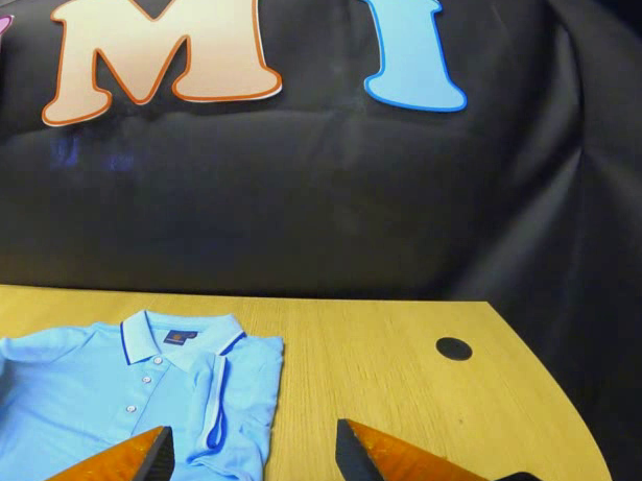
Estimate how far from the lens the spot at column 482, row 217 is.
=> Approx. 549 millimeters.
The spot at column 436, row 137 — depth?
=> Approx. 479 millimeters.
camera distance: the spot at column 323, row 65 less than the spot at column 502, row 407? Answer yes or no.
=> No.
